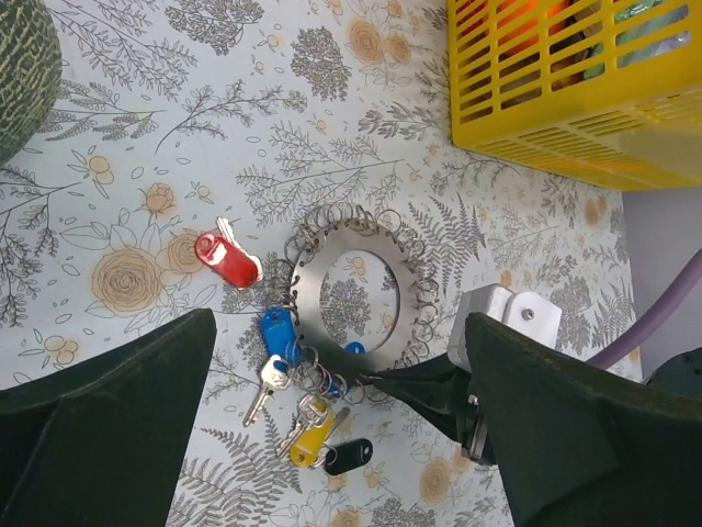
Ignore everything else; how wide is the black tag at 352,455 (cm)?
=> 2.2 cm
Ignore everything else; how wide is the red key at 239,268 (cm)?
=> 2.4 cm
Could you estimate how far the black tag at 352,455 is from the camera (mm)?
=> 349 mm
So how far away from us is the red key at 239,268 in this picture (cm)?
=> 30.1 cm
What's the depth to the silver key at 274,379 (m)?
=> 0.315 m
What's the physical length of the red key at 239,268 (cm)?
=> 5.0 cm
